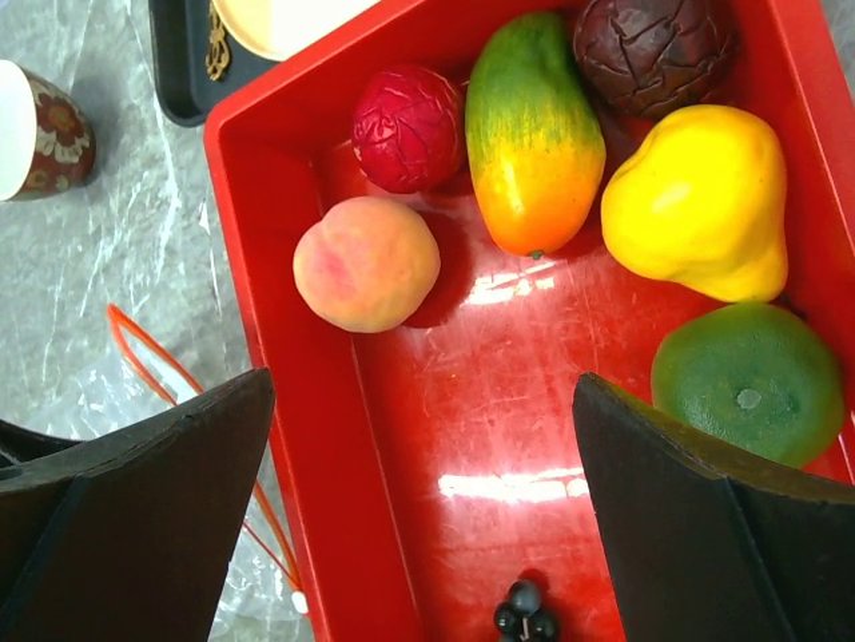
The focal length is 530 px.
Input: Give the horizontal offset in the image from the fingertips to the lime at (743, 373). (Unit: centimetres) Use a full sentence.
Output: Taken left-right from the claw, the lime at (743, 373) is located 13 cm right.
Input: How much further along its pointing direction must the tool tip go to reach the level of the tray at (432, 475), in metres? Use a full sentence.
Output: Counting only the direction the gripper points, the tray at (432, 475) is ahead of the jaw tips by 0.06 m.
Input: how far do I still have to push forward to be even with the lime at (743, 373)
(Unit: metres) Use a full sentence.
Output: In the gripper's forward direction, the gap from the tips to the lime at (743, 373) measures 0.03 m.
